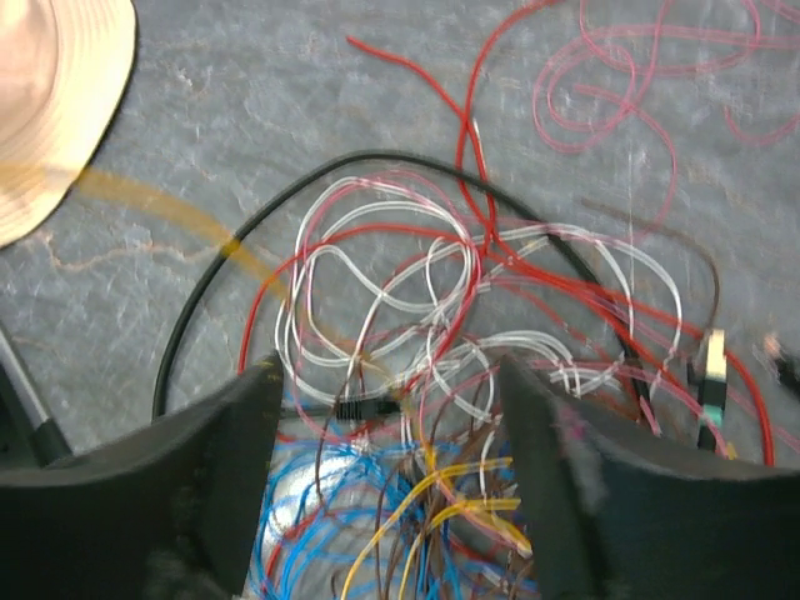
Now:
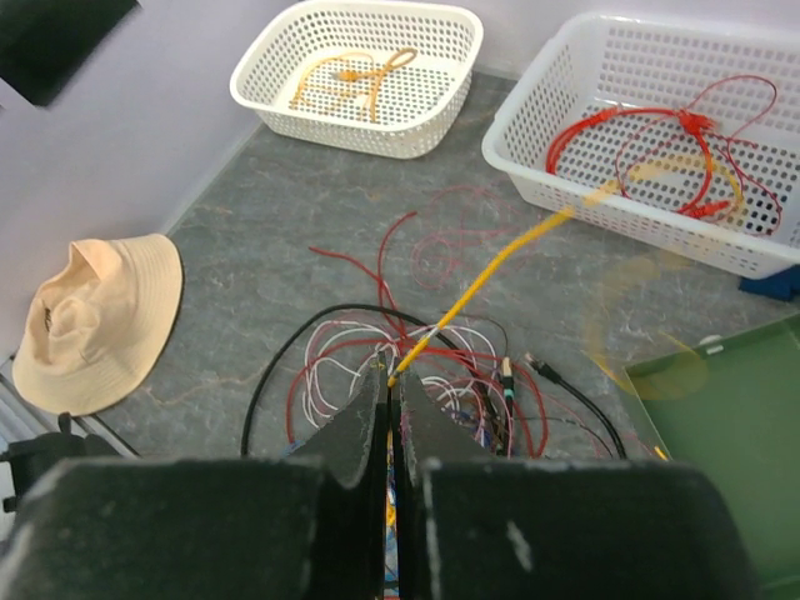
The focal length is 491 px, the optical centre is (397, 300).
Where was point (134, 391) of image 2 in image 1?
[26, 237]
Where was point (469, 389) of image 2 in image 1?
[609, 378]
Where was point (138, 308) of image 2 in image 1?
[51, 97]
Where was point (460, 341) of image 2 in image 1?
[609, 271]
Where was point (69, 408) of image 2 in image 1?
out of view
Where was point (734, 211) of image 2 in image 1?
out of view
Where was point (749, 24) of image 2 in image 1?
out of view
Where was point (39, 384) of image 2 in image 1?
out of view
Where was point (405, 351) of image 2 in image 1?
[489, 268]
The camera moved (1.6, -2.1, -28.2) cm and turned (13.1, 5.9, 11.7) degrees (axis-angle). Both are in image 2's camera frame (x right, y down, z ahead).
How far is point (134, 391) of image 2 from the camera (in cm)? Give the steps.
Match in image 1: (26, 237)
Lens distortion: small
With the camera's turn undone = (26, 237) rotated by (-13.1, -5.9, -11.7) degrees = (-61, 439)
Parallax in x = -61 - 134 = -195 px
Pixels from centre = -61 - 397 = -458 px
Depth = (focal length · move right - pixels from centre · move ahead) / parallax = (491 · 1.6 - (-458) · (-28.2)) / (-195) = (785.6 - 12915.6) / (-195) = -12130 / (-195) = 62.2 cm
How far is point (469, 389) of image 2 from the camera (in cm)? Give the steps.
Match in image 1: (609, 378)
Lens distortion: small
With the camera's turn undone = (609, 378) rotated by (-13.1, -5.9, -11.7) degrees = (584, 451)
Parallax in x = 584 - 469 = 115 px
Pixels from centre = 584 - 397 = 187 px
Depth = (focal length · move right - pixels from centre · move ahead) / parallax = (491 · 1.6 - 187 · (-28.2)) / 115 = (785.6 - (-5273.4)) / 115 = 6059 / 115 = 52.7 cm
